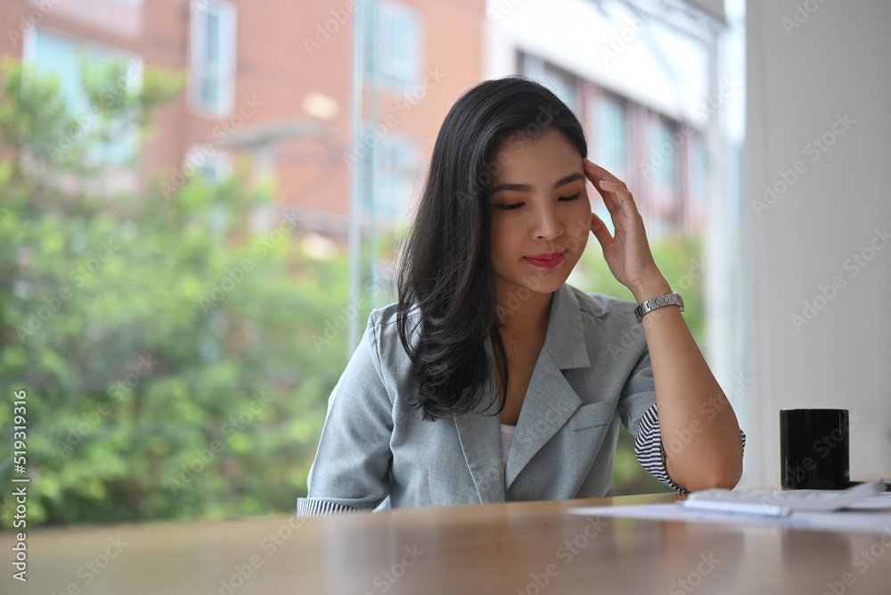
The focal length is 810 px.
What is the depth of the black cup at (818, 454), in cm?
106.8
